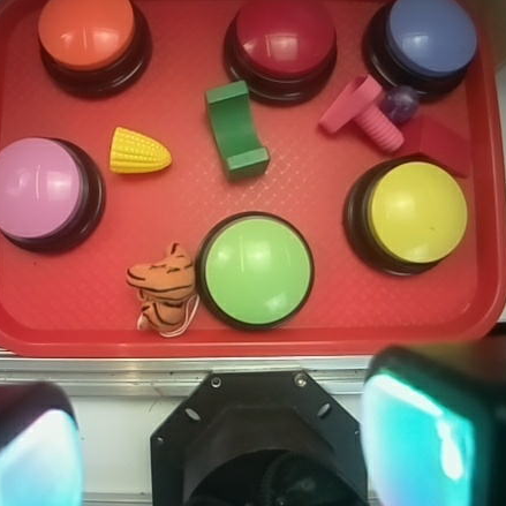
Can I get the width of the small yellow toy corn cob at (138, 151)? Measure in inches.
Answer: 1.1 inches.
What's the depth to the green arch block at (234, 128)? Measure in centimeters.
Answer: 27.8 centimeters.
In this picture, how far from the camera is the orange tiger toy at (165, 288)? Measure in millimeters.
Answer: 245 millimeters.
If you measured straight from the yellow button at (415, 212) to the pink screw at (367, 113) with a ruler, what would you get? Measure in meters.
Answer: 0.078 meters.
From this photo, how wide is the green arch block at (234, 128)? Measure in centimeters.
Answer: 3.1 centimeters.
